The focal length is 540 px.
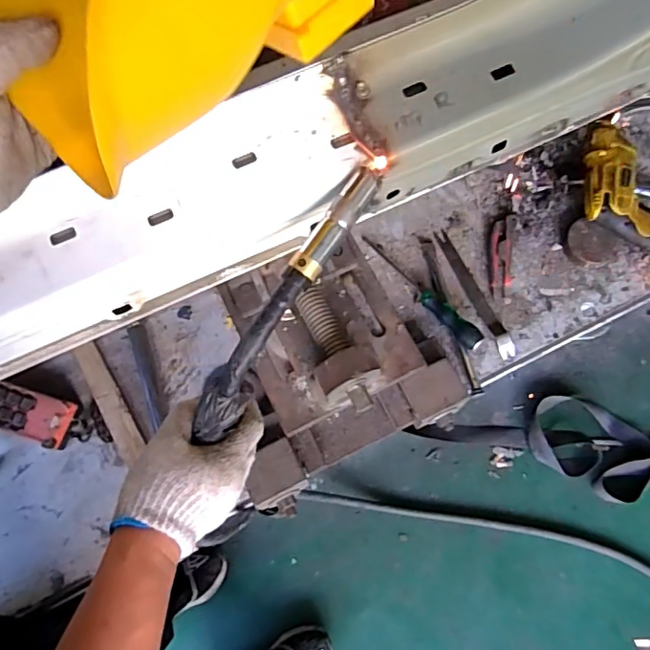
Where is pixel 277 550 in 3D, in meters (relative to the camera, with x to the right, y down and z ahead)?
(-0.108, 0.513, 1.242)

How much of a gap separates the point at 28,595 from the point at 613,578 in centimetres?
113.3

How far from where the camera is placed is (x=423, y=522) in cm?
123.6

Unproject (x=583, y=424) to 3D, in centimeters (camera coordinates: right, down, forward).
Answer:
(62.5, 24.2, 131.7)

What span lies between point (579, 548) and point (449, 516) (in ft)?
0.939

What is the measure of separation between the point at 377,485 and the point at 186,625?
1.663 feet

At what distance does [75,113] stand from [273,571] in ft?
3.718

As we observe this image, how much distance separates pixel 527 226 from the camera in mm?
914

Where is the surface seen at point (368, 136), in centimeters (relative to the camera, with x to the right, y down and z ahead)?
(3.5, -15.2, 43.9)

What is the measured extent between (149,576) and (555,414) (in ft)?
3.829

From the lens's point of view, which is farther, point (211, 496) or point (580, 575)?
point (580, 575)

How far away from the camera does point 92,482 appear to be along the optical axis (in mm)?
801

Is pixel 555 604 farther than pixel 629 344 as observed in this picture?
No

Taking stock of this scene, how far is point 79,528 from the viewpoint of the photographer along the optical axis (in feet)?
2.558

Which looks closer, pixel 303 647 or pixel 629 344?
pixel 303 647

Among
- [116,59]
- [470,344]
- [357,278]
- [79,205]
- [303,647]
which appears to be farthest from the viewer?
[303,647]

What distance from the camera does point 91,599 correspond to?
39.1cm

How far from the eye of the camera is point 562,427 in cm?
132.5

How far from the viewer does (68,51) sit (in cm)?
34.4

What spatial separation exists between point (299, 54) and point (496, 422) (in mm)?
1154

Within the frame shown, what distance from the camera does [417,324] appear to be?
863mm

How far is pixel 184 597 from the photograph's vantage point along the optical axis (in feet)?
3.824

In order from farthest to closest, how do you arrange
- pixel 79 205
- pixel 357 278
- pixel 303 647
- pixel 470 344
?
pixel 303 647
pixel 470 344
pixel 357 278
pixel 79 205
